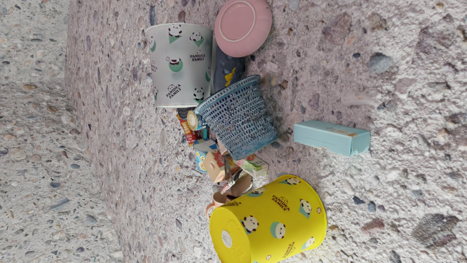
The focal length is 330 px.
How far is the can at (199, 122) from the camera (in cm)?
123.1
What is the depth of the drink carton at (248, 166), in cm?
110.4
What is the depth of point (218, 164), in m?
1.163
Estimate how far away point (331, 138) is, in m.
0.791
